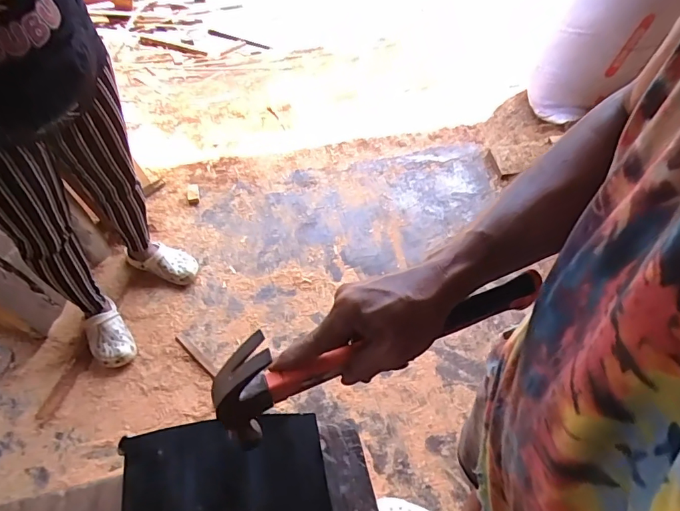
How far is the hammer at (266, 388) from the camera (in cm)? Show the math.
Edge pixels: (224, 425), (534, 269)
True size across the line of sight: about 31.7 cm
Size in pixels = sqrt((534 - 224)^2 + (425 - 269)^2) = 347 px
Focal length: about 460 px
Distance from the camera = focal length * true size / size in pixels = 460 * 31.7 / 347 = 42.0 cm
